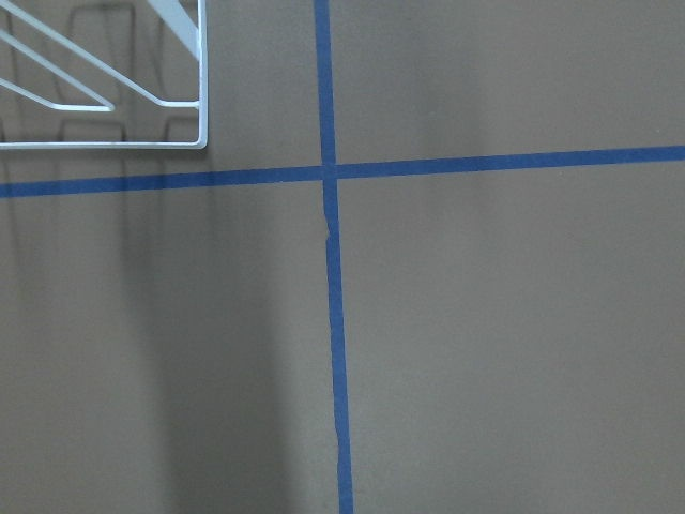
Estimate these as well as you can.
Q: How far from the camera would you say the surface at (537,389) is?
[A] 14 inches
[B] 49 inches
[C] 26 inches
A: [A] 14 inches
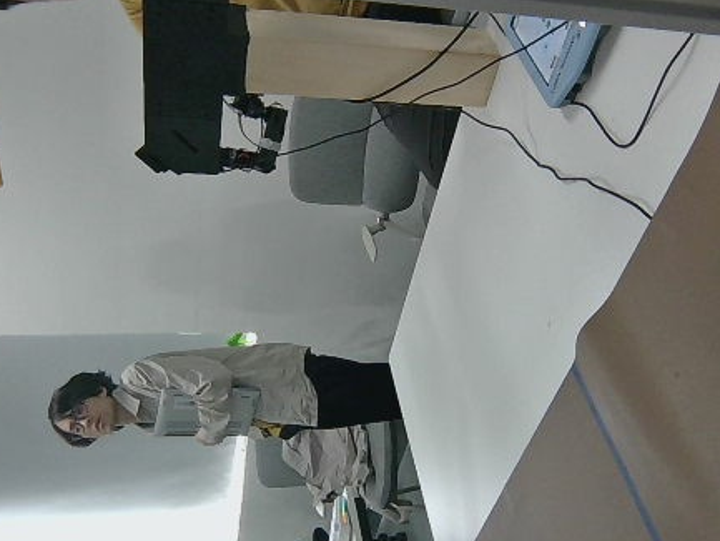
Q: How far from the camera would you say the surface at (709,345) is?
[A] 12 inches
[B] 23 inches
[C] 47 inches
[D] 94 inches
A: [B] 23 inches
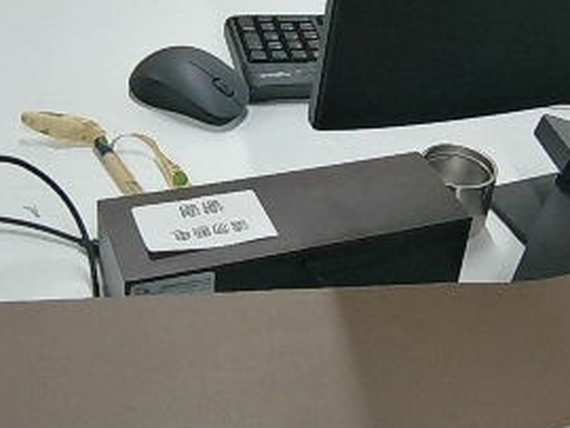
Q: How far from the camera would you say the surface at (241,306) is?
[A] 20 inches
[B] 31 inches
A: [A] 20 inches
